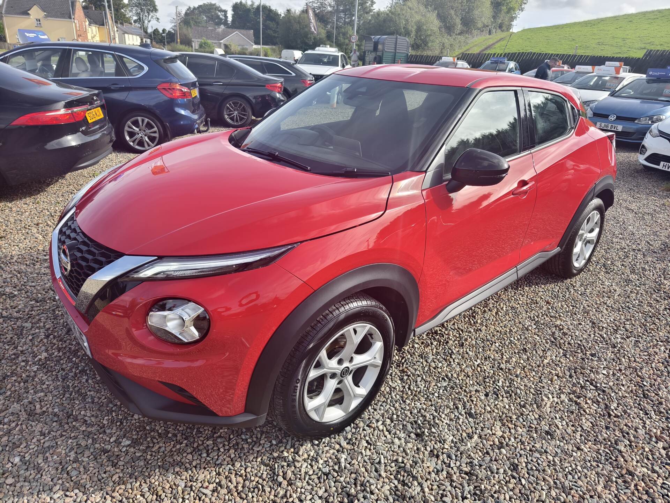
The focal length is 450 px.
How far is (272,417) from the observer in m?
2.10

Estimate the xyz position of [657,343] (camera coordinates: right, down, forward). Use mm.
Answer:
(2340, 665, 3287)

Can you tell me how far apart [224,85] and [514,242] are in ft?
26.7

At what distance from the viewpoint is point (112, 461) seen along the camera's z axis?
81.3 inches

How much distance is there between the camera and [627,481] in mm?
2182

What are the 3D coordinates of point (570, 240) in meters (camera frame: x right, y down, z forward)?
(1.93, -0.09, 3.70)

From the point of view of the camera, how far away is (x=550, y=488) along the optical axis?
2125mm

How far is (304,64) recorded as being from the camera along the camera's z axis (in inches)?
677

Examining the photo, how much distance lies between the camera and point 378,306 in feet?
7.04

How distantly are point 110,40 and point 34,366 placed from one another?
60792mm

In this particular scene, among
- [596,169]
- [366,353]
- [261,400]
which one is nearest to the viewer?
[261,400]

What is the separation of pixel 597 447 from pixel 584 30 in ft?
241

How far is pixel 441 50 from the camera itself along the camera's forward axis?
2299 inches

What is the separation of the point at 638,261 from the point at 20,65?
8.34 meters

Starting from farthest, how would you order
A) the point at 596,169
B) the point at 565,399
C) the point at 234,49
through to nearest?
the point at 234,49 → the point at 596,169 → the point at 565,399

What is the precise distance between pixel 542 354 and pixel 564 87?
6.88ft

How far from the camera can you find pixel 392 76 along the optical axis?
2936mm

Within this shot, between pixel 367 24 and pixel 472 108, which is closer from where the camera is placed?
pixel 472 108

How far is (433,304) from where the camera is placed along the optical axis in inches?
101

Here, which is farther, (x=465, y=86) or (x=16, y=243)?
(x=16, y=243)

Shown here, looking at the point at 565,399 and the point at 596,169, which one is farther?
the point at 596,169

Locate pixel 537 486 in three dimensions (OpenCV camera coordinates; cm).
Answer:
(95, 110, 213)

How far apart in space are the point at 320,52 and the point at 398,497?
1787 cm
